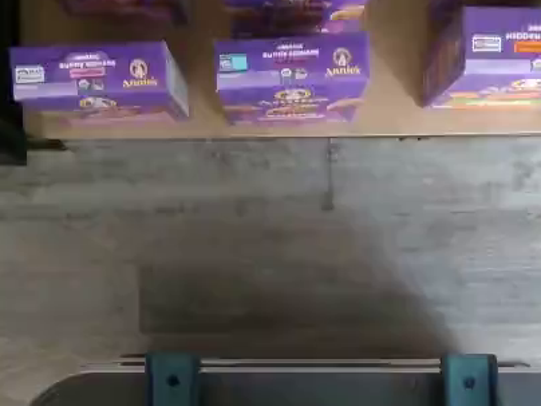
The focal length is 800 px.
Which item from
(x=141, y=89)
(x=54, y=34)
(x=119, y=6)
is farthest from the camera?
(x=54, y=34)

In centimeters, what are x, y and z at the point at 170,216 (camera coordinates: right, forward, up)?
(-12.8, 103.2, -1.7)

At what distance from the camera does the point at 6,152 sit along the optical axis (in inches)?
37.35

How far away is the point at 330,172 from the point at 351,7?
260 millimetres

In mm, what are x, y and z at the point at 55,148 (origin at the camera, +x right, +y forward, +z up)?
(-275, 1037, 70)

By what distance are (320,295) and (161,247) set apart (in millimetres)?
213

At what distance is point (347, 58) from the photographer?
2.430ft

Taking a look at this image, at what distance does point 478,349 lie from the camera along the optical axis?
1.011 m

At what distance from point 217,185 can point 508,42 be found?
42.5 cm

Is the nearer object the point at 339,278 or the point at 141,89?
the point at 141,89

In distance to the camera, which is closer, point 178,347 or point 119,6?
point 119,6

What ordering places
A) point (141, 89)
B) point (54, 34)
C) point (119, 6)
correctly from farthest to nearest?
point (54, 34) > point (119, 6) > point (141, 89)

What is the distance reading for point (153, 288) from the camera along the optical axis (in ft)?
3.373

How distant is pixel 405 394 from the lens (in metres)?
0.669

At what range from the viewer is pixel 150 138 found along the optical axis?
1.034 m

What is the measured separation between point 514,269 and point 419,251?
0.394 ft

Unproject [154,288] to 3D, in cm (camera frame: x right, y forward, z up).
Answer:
(-14.9, 102.8, -11.0)

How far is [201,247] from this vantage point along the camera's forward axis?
1028 mm

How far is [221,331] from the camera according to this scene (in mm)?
1022

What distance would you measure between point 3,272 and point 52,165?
15.2 cm

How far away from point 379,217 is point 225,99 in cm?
31.3

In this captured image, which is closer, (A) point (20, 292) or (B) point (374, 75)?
(B) point (374, 75)

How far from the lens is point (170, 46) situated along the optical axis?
3.159ft
